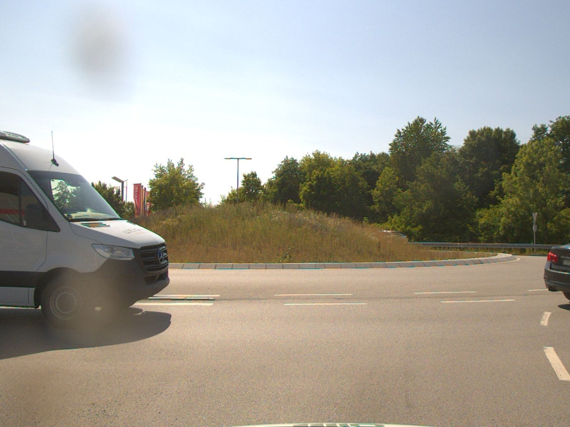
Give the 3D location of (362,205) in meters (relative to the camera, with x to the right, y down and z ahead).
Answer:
(9.31, -0.91, 68.99)

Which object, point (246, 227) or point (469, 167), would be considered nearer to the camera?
point (246, 227)

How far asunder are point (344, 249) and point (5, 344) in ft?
57.6

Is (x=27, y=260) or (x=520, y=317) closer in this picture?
(x=27, y=260)

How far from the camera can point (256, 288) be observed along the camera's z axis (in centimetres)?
1245

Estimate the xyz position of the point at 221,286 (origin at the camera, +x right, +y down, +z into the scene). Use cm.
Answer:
(-140, 155, 1284)

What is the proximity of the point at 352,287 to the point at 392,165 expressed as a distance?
6249cm

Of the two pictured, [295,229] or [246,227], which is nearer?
[295,229]

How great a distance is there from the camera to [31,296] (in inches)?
313

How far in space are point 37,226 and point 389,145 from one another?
68.9 meters

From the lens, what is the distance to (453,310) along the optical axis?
937 centimetres

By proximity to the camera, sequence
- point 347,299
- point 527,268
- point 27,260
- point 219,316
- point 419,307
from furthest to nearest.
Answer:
point 527,268
point 347,299
point 419,307
point 219,316
point 27,260

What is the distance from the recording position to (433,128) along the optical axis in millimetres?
74433

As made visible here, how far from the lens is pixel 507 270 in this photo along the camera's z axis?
17.3 m

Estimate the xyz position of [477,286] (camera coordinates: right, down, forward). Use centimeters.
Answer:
(440, 159, 1299)

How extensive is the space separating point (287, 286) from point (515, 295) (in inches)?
189

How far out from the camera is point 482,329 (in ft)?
25.7

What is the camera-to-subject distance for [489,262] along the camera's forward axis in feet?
69.1

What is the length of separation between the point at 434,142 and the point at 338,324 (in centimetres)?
6940

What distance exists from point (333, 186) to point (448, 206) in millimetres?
20448

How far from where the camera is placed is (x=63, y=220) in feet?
26.6

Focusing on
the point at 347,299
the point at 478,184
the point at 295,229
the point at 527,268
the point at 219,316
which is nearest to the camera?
the point at 219,316

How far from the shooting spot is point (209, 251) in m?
23.8
